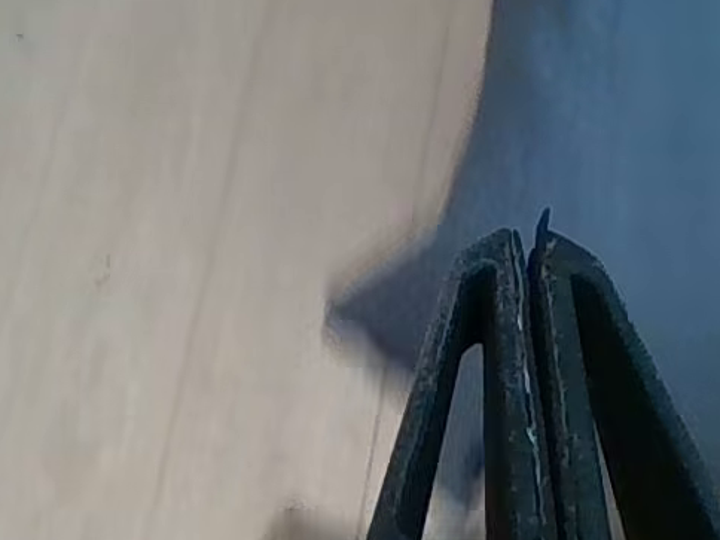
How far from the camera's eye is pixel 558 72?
1.355ft

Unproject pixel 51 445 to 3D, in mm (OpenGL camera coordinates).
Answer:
(-301, -173, -977)

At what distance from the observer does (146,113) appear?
3.520 feet

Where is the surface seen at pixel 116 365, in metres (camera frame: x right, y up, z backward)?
(-0.241, -0.095, -0.993)

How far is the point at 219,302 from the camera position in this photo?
3.282ft

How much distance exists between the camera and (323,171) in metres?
1.031

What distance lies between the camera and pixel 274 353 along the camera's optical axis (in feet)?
3.229

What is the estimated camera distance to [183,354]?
989 millimetres

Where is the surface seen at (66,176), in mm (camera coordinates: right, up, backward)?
(-308, 99, -1059)

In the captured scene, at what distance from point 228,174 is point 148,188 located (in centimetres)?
8.6

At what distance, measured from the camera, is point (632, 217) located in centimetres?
39.3

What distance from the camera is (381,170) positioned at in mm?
1027

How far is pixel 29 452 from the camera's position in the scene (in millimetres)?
977

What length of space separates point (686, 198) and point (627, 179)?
0.026m
